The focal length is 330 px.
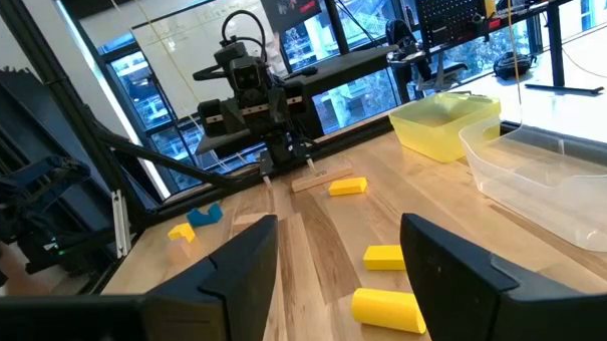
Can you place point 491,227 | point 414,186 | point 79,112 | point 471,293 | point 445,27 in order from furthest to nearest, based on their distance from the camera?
point 445,27 → point 79,112 → point 414,186 → point 491,227 → point 471,293

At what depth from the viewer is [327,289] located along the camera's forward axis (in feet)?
1.190

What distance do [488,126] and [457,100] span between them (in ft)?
0.442

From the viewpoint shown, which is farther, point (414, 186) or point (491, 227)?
point (414, 186)

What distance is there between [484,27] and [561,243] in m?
2.424

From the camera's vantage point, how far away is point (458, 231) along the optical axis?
37.1cm

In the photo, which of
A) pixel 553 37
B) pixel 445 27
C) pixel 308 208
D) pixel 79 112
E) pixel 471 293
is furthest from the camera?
pixel 553 37

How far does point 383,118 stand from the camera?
0.813 metres

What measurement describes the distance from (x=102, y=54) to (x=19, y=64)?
2.781 ft

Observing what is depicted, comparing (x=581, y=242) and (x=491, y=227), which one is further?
(x=491, y=227)

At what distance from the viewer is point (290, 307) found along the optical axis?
357mm

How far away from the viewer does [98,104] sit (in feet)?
8.755

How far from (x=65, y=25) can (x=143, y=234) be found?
260.4cm

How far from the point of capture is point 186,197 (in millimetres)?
822

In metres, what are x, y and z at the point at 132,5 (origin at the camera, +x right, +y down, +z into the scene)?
(-1.415, -1.370, 2.721)

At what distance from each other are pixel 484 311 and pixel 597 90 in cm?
347.2

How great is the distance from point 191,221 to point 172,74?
8.524 feet

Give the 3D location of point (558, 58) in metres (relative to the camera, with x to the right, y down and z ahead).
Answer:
(2.214, -0.972, 2.753)

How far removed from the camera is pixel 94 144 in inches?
27.36

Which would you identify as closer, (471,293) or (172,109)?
(471,293)

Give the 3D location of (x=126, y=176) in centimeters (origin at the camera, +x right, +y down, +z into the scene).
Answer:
(-40.1, 1.3, 74.7)

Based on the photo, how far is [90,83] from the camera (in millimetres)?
2620

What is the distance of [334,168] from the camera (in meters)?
0.673
